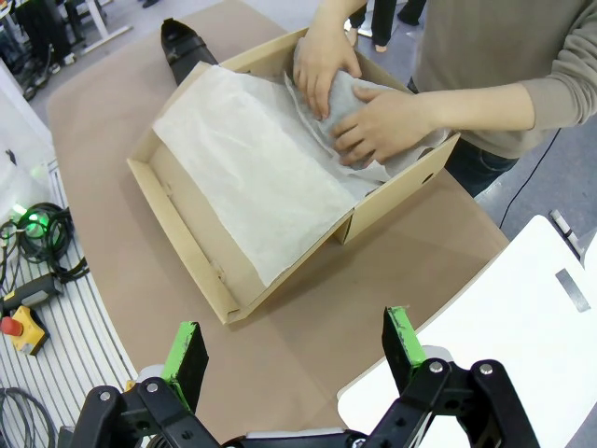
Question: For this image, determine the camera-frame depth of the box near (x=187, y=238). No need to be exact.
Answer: It's about 52 cm away.

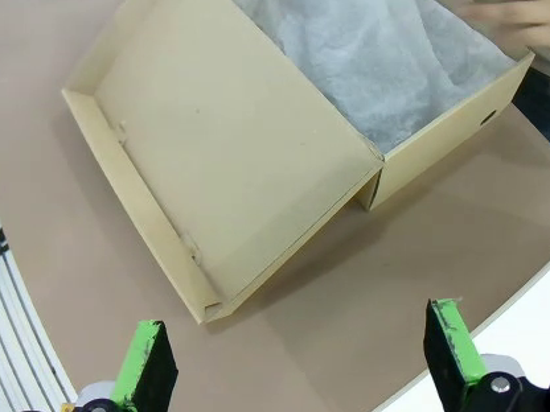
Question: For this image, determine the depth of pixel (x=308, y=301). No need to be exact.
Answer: It's about 45 cm away.

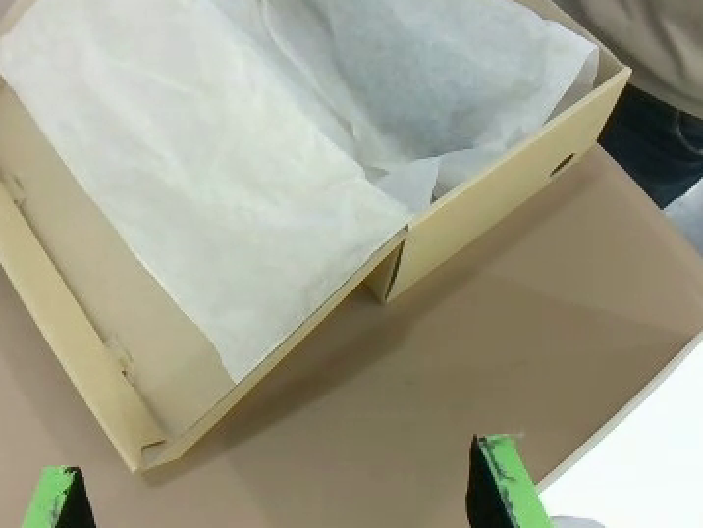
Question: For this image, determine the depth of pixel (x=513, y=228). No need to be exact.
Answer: It's about 51 cm away.

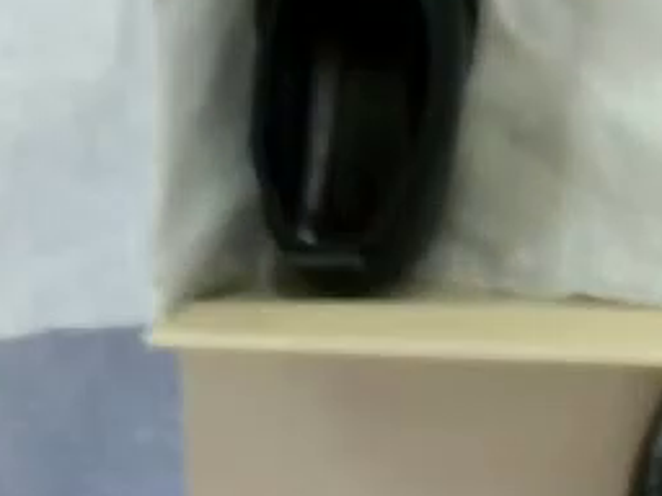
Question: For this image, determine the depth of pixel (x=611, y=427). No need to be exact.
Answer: It's about 38 cm away.

